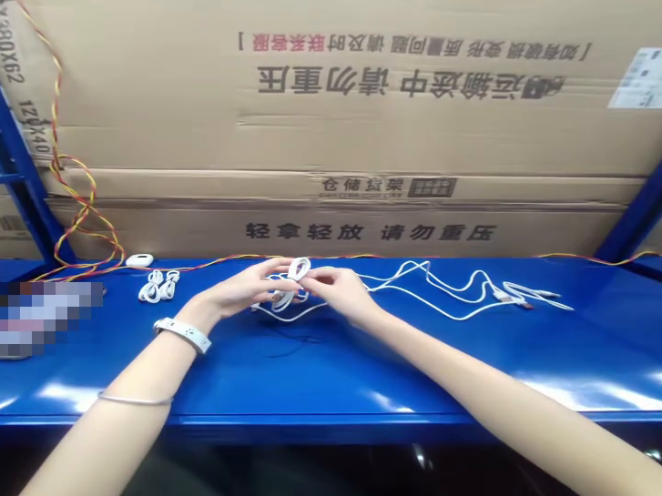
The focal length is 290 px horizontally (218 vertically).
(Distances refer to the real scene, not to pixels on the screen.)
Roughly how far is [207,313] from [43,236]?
0.467 metres

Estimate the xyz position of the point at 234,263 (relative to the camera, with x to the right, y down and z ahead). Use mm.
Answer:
(-197, 41, 558)

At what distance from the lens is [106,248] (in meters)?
0.510

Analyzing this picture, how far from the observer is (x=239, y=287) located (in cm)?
32.4

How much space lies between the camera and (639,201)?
0.677 meters

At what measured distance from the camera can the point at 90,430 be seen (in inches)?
7.23

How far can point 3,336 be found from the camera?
29.8 centimetres

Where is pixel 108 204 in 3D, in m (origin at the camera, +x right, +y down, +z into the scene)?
(-0.413, -0.107, 0.466)

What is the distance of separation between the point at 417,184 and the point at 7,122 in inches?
27.04

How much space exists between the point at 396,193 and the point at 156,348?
0.475 meters

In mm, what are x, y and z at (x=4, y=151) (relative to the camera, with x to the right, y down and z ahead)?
(-532, -211, 375)

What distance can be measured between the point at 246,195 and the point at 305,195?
4.13 inches

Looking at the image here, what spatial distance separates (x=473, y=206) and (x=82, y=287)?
2.334ft

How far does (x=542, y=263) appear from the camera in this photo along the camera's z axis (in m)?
0.706

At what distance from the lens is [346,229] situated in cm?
57.9

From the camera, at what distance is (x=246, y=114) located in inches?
16.30

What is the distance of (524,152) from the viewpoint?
55.6 centimetres
